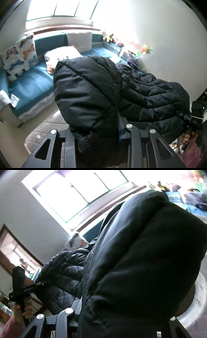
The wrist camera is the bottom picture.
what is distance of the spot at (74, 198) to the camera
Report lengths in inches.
About 90.3 inches.

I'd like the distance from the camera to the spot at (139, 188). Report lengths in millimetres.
About 2065 millimetres.

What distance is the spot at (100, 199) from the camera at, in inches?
About 92.8 inches.

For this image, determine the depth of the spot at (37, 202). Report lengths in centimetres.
About 153.1 centimetres.

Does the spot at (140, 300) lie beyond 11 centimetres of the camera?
No.

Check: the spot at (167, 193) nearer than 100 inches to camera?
Yes.

